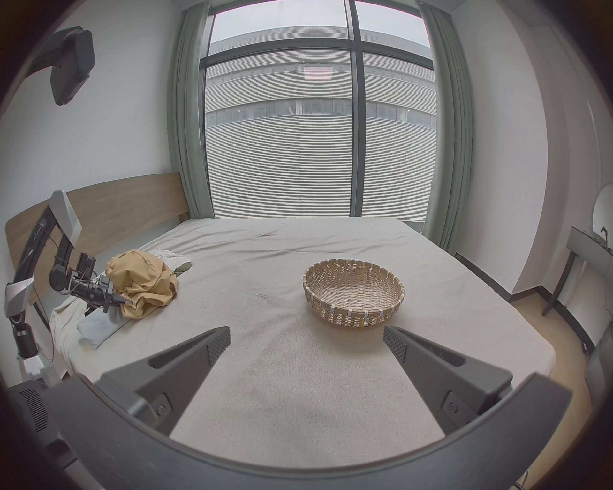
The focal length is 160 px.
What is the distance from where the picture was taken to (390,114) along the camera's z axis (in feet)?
3.529

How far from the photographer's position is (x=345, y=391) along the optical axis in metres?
0.233

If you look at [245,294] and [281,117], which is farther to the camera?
[281,117]

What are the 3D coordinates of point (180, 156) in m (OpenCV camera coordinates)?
(-1.129, -0.805, 1.156)

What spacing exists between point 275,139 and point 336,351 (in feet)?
5.048

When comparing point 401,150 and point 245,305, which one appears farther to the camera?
point 401,150

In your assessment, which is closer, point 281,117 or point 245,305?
point 245,305

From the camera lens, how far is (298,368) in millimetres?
285

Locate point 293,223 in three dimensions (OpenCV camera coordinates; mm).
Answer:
(-91, -161, 1211)

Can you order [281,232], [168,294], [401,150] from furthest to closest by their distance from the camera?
[401,150], [281,232], [168,294]

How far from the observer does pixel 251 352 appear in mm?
319

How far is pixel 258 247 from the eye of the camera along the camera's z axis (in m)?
0.826

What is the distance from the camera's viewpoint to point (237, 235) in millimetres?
987

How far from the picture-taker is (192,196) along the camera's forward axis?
1.336 m

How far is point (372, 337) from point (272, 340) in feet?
0.759

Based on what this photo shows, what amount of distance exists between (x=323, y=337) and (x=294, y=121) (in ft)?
5.098

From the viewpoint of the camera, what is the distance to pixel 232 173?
1397mm

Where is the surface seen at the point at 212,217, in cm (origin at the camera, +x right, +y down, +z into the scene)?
(-90.6, -27.2, 145.7)

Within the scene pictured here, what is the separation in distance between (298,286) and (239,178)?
51.19 inches

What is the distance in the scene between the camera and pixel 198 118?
1.061 m

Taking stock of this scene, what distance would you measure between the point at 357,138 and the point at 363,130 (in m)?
0.080

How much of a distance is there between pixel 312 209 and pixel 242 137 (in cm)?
93.4

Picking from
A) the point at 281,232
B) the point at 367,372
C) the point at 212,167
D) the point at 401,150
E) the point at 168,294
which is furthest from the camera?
the point at 212,167
